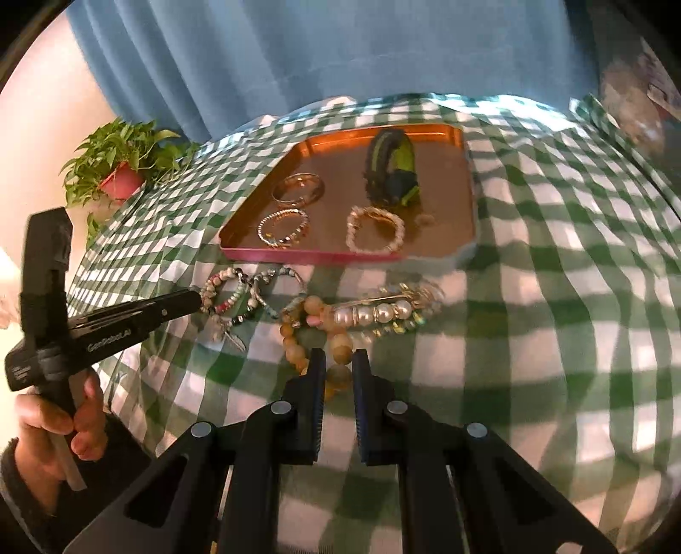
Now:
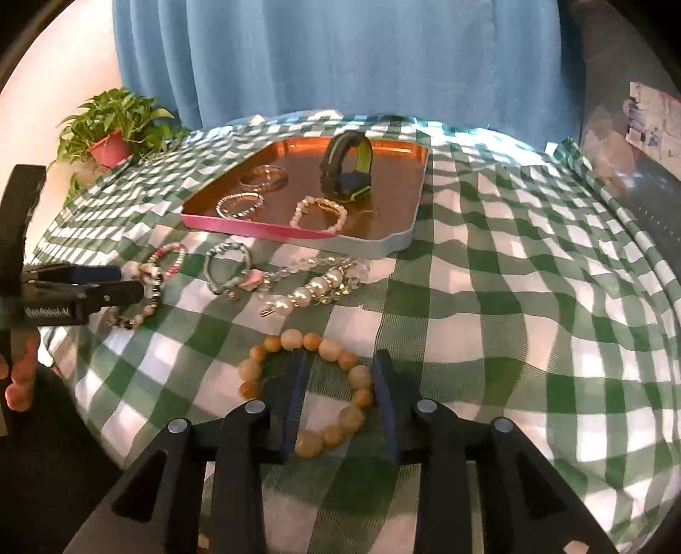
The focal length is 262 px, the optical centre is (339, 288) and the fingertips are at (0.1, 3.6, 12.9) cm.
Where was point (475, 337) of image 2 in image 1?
[554, 353]
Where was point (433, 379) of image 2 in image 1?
[520, 402]
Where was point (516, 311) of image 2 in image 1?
[586, 319]
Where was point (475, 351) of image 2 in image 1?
[555, 367]
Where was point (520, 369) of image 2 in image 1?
[591, 376]
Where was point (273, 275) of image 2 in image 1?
[342, 307]
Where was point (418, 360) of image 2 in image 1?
[506, 384]
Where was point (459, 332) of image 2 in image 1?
[540, 350]
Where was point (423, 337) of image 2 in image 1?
[507, 359]
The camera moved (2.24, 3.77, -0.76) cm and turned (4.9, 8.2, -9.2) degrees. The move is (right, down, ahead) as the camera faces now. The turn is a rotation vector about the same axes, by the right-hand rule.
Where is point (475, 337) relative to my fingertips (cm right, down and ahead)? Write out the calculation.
Same point in image 1: (554, 353)
Lens distortion: too large to triangulate
Depth by eye ≈ 12.6 cm
Right of the camera ≈ 7.4 cm
Down from the camera ≈ 2.6 cm
From the fingertips = (right, down, depth) - fingertips = (7.4, 2.6, 12.6) - (0.1, 3.6, 12.9) = (7.3, -1.0, -0.3) cm
If I closed now, would that point be between the fingertips? no
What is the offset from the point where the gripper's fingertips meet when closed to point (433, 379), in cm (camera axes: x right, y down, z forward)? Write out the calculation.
Same point in image 1: (520, 402)
Lens distortion: too large to triangulate
Depth by eye ≈ 11.6 cm
Right of the camera ≈ 4.6 cm
Down from the camera ≈ 4.4 cm
From the fingertips = (right, down, depth) - fingertips = (4.6, 4.4, 11.6) - (0.1, 3.6, 12.9) = (4.5, 0.8, -1.3) cm
If I closed now, would that point be between the fingertips? maybe
